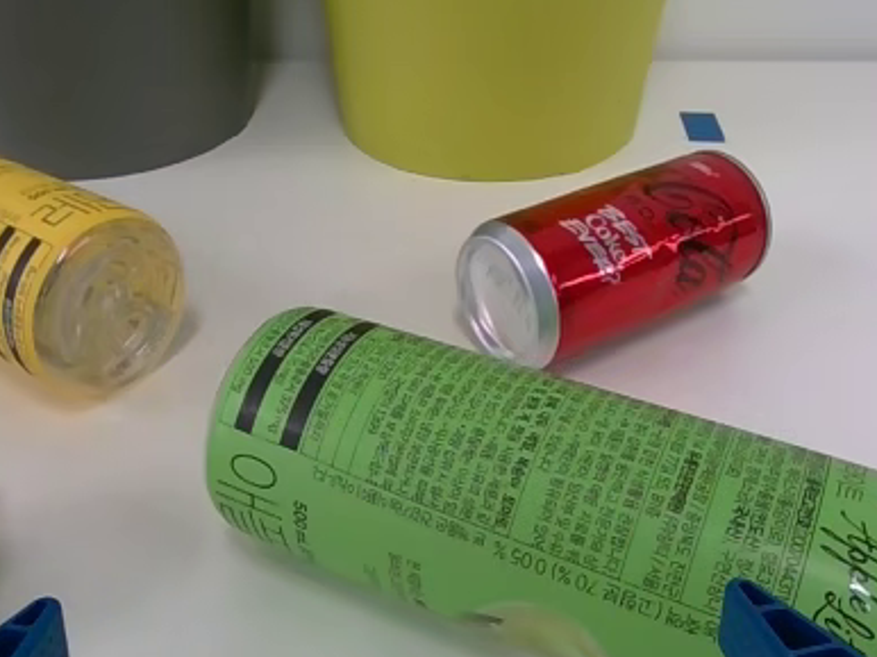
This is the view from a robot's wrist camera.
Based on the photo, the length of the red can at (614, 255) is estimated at twelve centimetres.
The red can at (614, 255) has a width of five centimetres.
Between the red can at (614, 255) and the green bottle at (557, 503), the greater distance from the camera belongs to the red can.
